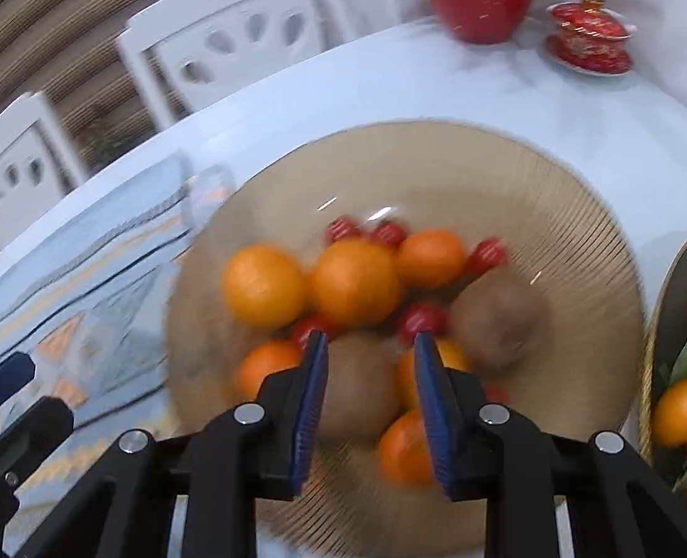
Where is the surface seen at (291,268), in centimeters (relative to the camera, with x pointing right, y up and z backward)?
(-3.2, 0.7, -23.7)

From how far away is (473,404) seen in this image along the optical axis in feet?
0.277

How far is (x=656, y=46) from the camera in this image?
287 millimetres

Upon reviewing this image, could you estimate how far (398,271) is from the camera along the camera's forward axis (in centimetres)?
23.7

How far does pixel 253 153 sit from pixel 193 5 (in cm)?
32.0

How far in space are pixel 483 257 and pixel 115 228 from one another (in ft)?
1.246

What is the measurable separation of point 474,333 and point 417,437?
6.3 cm

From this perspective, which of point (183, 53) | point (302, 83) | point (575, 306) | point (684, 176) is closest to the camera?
point (575, 306)

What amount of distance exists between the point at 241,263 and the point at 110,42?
1671 mm

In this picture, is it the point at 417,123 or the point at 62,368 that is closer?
the point at 417,123

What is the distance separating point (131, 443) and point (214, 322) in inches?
6.96

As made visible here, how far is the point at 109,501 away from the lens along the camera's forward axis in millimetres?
56

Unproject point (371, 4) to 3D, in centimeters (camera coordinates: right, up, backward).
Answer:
(4.2, 47.6, -54.9)

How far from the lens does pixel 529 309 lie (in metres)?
0.186

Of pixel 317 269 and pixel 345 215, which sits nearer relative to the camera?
pixel 317 269

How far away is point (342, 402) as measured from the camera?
0.636ft

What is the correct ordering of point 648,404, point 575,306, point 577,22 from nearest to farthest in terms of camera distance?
point 648,404 < point 575,306 < point 577,22

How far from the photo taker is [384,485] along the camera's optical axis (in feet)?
0.631

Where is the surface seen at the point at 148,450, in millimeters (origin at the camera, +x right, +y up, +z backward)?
(-41, -36, -67)

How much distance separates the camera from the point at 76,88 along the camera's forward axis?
1271mm

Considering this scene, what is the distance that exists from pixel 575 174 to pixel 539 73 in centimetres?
27.2

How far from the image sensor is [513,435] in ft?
0.228
